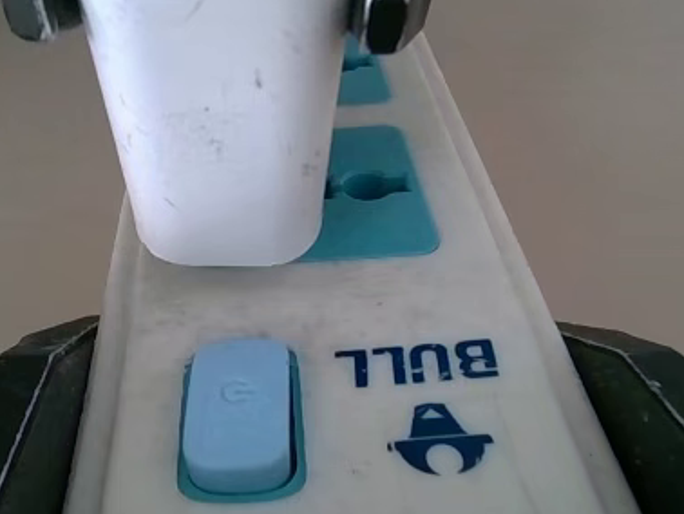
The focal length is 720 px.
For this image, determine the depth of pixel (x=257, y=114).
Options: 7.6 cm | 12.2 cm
7.6 cm
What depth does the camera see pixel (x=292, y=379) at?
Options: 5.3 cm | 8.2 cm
8.2 cm
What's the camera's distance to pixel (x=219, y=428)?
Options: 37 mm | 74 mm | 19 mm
74 mm
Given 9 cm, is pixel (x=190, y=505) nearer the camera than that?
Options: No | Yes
Yes
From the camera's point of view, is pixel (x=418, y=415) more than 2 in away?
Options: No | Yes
Yes
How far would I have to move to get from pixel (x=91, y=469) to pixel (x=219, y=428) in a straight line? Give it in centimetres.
1.4 cm
